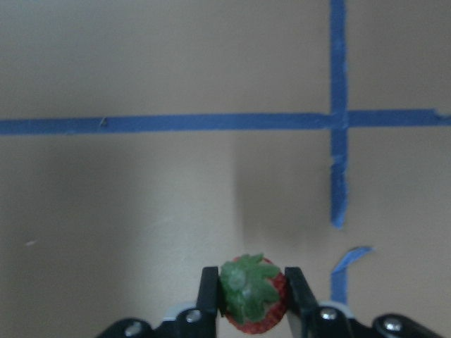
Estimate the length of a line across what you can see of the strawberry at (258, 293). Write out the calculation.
Actual size ≈ 2.5 cm
Edges: (224, 295), (286, 292)
Size in the image = √((286 - 224)² + (295 - 292)²) = 62 px
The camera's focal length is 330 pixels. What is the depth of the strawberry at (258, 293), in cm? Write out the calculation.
Depth = focal length × actual size / size in the image = 330 × 2.5 / 62 = 13.3 cm
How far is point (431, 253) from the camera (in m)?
0.19
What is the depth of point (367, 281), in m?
0.19
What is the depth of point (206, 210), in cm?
19.4
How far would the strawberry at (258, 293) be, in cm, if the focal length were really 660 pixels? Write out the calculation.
Depth = focal length × actual size / size in the image = 660 × 2.5 / 62 = 26.6 cm
